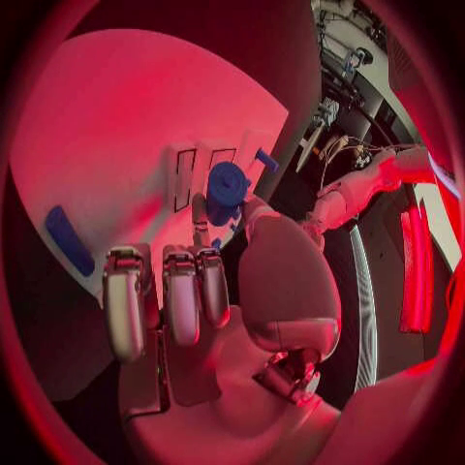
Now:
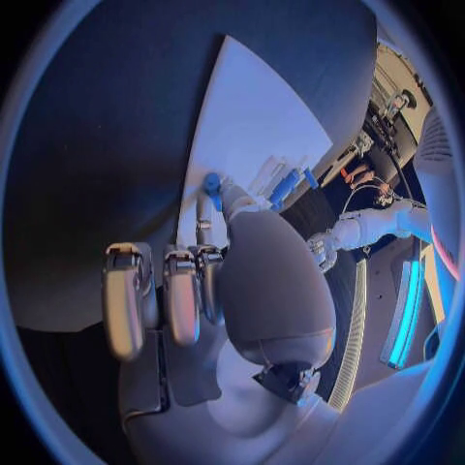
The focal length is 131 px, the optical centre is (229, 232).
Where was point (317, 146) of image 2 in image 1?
[262, 115]
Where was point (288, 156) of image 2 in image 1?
[208, 137]
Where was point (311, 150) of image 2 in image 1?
[254, 122]
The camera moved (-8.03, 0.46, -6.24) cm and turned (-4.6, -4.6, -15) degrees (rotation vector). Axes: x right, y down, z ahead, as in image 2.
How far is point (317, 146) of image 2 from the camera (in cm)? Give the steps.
Same point in image 1: (262, 115)
Lens distortion: too large to triangulate
Depth ≈ 21.0 cm
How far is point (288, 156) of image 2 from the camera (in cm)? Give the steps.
Same point in image 1: (208, 137)
Lens distortion: too large to triangulate
Depth ≈ 17.7 cm
